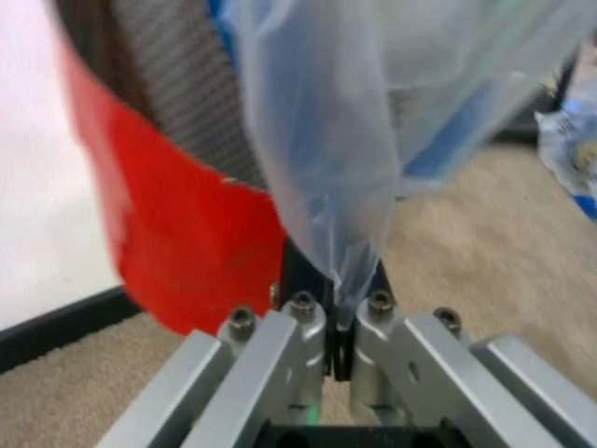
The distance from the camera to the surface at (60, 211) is 36 cm.
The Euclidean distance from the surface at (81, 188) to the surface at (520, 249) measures 84 cm.
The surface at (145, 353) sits 43 cm from the camera.
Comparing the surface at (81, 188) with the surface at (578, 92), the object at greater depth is the surface at (578, 92).
